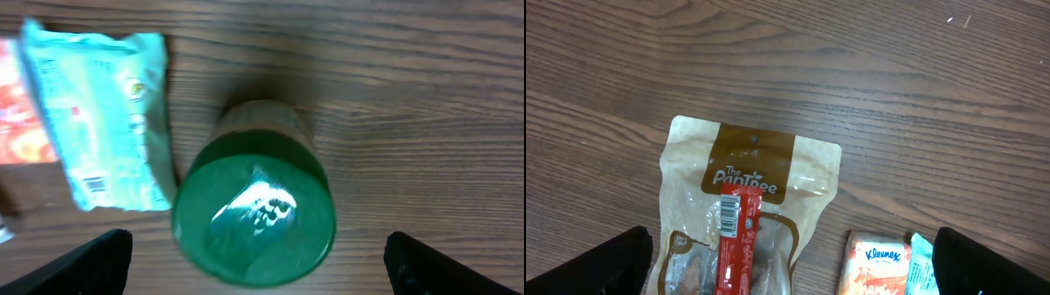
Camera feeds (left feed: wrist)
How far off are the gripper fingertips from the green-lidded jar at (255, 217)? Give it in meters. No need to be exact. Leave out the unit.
0.01

